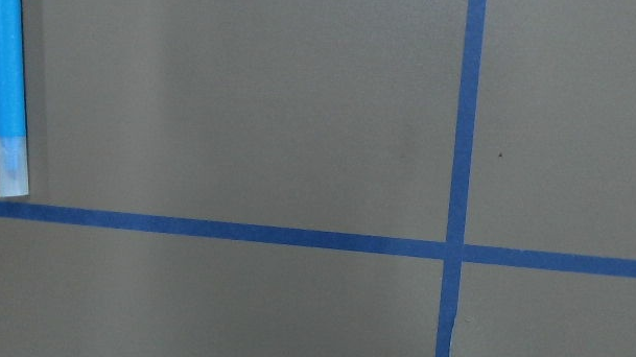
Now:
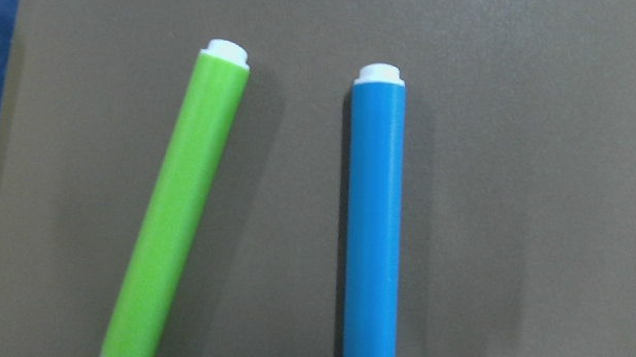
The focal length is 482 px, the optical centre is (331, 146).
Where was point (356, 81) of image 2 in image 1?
out of view
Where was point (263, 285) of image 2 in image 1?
out of view
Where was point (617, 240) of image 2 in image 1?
[139, 49]
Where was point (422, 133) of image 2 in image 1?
[36, 4]
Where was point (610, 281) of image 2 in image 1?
[137, 71]
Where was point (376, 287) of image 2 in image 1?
[2, 78]
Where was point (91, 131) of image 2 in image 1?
out of view
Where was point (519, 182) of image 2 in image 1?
[86, 24]
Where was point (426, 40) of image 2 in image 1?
out of view
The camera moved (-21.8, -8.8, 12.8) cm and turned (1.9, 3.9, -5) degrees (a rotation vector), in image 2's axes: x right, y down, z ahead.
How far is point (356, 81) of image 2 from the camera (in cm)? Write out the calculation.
Same point in image 1: out of view, so can't triangulate
Estimated depth ≈ 14.4 cm
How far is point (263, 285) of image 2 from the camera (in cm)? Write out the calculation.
Same point in image 1: out of view, so can't triangulate
Estimated depth ≈ 15.0 cm
